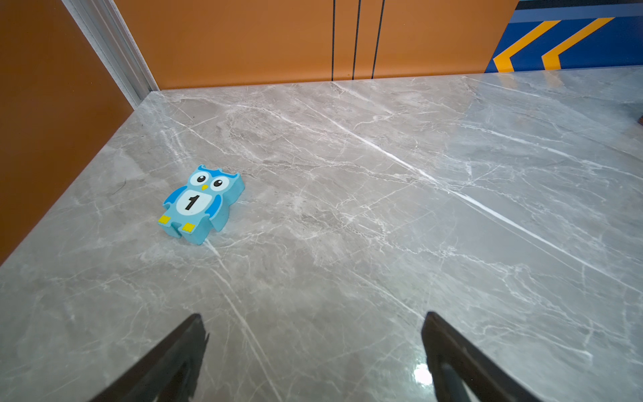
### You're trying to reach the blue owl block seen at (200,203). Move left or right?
left

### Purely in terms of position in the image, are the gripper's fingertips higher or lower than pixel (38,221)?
lower

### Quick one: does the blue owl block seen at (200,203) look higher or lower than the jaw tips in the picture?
higher

